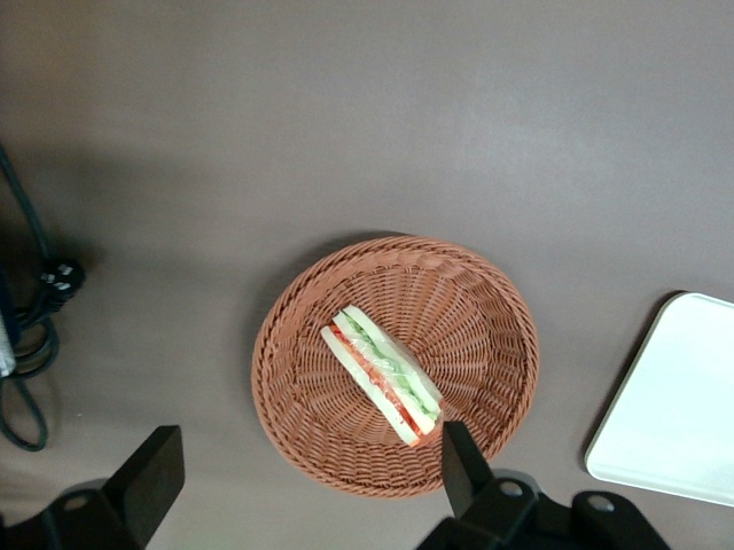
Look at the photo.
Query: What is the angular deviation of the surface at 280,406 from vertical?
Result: 27°
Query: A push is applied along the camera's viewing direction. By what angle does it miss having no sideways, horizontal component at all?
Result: 17°
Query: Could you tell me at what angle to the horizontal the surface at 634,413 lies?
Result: 1°
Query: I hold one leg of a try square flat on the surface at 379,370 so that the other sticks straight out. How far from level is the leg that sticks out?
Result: 38°
